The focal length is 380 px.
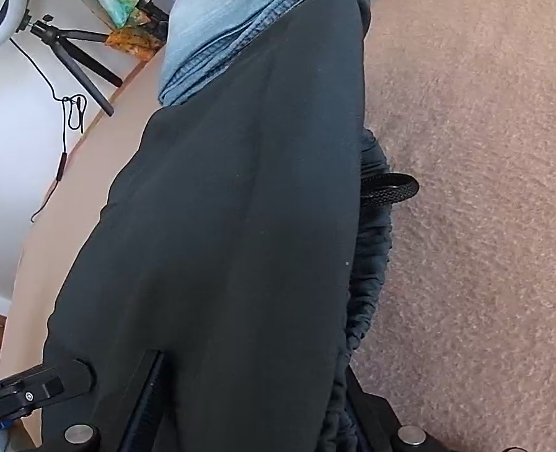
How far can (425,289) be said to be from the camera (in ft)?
0.366

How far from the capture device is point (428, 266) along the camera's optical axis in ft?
0.375

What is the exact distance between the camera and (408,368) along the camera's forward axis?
0.104 metres

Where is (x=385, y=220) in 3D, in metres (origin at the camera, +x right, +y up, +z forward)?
(0.035, 0.002, 0.120)

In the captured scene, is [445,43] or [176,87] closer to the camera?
[445,43]

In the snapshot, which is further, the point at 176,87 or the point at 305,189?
the point at 176,87

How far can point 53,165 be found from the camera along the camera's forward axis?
0.816m

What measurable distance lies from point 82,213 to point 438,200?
433 millimetres

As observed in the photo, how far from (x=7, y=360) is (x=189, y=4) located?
66.7 centimetres

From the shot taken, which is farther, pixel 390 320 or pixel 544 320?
pixel 390 320

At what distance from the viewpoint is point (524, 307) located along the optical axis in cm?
8.8

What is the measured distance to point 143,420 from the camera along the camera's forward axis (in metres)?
0.079

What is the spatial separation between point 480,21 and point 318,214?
4.99 inches

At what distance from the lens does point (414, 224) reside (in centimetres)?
12.4

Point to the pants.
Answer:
(229, 256)

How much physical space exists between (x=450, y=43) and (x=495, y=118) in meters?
0.049

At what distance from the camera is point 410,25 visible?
16.4cm

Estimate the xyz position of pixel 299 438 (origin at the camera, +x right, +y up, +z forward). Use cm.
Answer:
(0.6, -4.7, 7.5)
